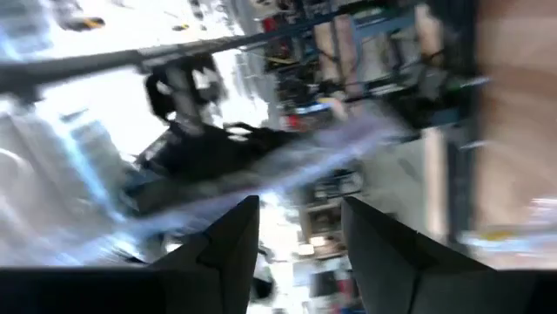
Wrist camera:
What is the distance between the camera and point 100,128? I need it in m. 2.37 metres
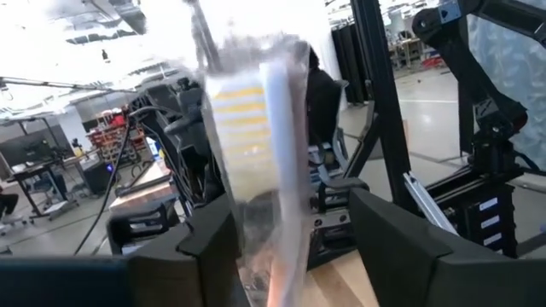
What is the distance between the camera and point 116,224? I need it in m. 0.18 metres
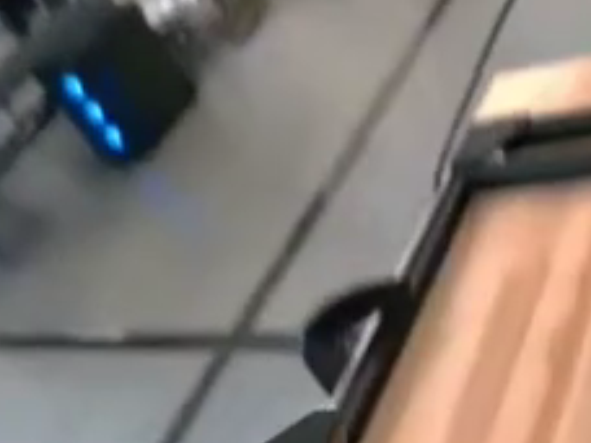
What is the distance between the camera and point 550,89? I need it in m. 0.76 metres
